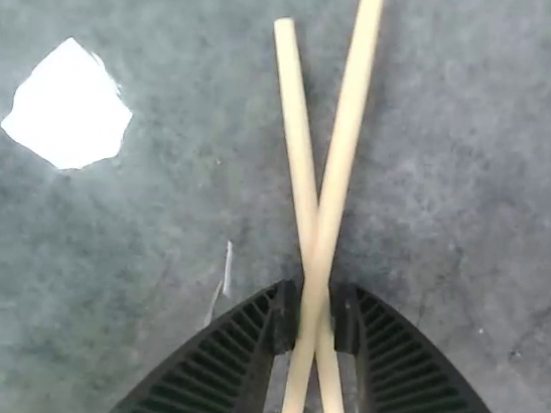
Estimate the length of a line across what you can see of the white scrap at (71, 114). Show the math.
True size ≈ 2.7 cm
Edge pixels: (41, 157), (105, 67)
Apparent size = √((105 - 41)² + (157 - 67)²) = 110 px
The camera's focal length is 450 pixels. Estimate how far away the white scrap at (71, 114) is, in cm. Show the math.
Distance = focal length · true size / apparent size = 450 · 2.7 / 110 = 11.0 cm
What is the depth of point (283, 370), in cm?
12.7
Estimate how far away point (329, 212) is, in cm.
10.9
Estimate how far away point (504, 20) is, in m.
0.10
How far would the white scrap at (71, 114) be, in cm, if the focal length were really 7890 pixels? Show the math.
Distance = focal length · true size / apparent size = 7890 · 2.7 / 110 = 193.7 cm
